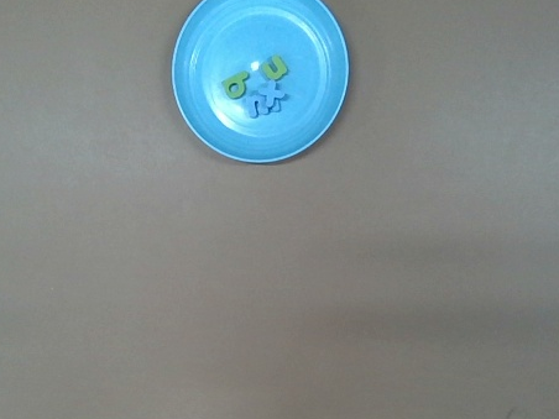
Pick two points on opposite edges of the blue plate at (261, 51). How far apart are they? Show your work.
Physical size ~ 19.9 cm
Edge pixels: (172, 70), (348, 70)
Size in the image = 348 - 172 = 176 px
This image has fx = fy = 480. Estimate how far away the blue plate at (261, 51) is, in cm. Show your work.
Depth = focal length * physical size / size in the image = 480 * 19.9 / 176 = 54.3 cm
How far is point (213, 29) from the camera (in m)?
0.545
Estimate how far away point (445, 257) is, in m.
0.590
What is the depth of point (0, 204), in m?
0.603
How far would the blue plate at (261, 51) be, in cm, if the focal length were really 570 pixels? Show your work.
Depth = focal length * physical size / size in the image = 570 * 19.9 / 176 = 64.4 cm
